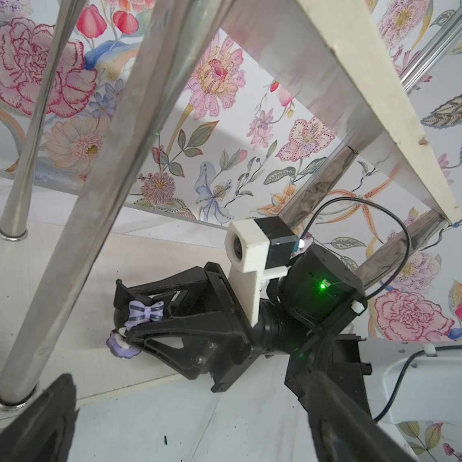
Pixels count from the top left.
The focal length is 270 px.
The gripper is lined up with the chrome leg at pixel x=186, y=22 once it moves 0.0 centimetres left and 10.4 centimetres up.
